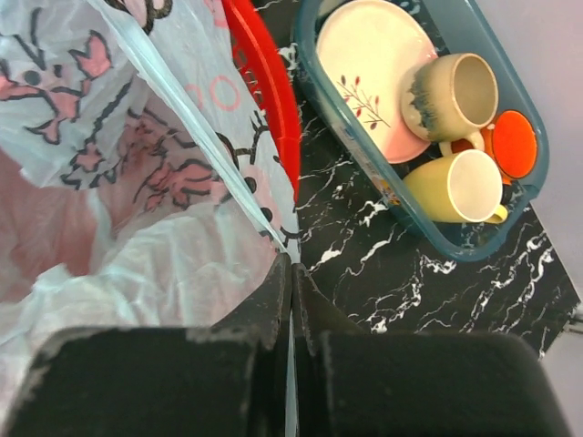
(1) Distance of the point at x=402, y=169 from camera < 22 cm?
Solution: no
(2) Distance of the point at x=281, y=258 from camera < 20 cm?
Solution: yes
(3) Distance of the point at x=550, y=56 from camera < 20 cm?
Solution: no
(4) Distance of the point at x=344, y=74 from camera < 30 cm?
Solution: no
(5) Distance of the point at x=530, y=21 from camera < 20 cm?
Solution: no
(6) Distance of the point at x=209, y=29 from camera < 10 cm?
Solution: no
